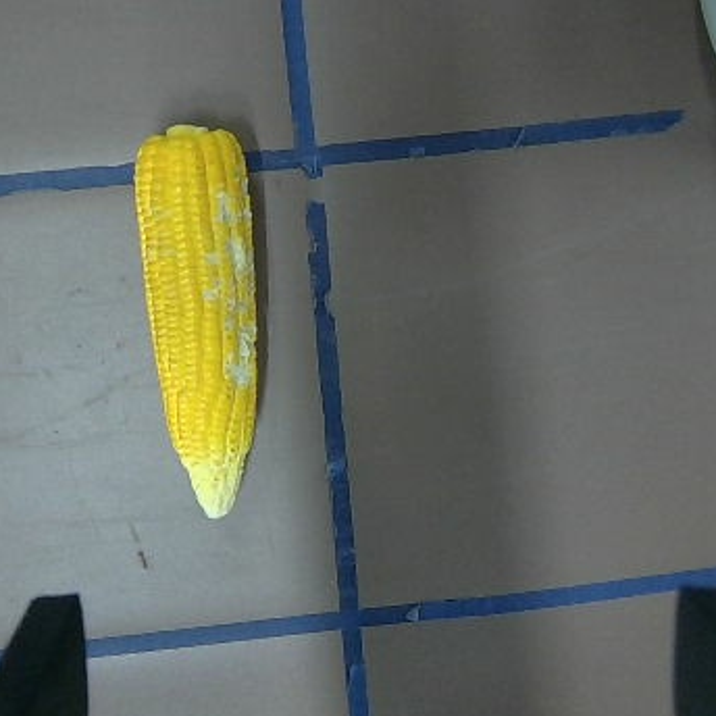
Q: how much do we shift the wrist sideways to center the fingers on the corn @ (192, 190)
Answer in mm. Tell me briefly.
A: It's 59 millimeters left.
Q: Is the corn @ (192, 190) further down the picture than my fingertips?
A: No.
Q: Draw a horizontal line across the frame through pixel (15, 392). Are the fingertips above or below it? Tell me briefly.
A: The fingertips appear below pixel (15, 392) in the frame.
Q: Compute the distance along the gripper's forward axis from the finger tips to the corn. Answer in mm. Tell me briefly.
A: Looks like 278 millimeters.
